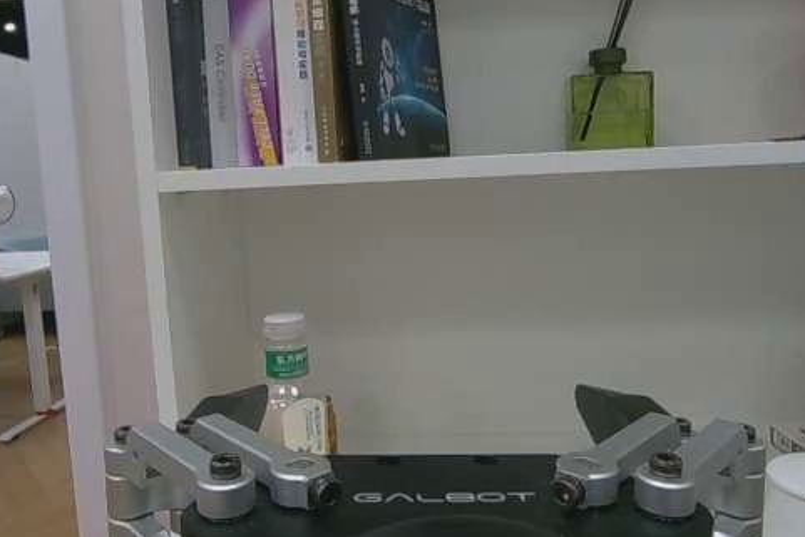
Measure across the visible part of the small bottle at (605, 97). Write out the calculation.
Real size ~ 8.9 cm
Opposite edges: (571, 97), (651, 97)
Size in the image = 651 - 571 = 80 px
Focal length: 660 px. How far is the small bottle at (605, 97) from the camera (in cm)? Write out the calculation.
Depth = focal length * real size / size in the image = 660 * 8.9 / 80 = 73.4 cm
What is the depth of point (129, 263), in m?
0.854
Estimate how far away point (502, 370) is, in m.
0.827
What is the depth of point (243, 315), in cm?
82.7
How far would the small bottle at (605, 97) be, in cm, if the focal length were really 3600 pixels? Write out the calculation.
Depth = focal length * real size / size in the image = 3600 * 8.9 / 80 = 400.5 cm
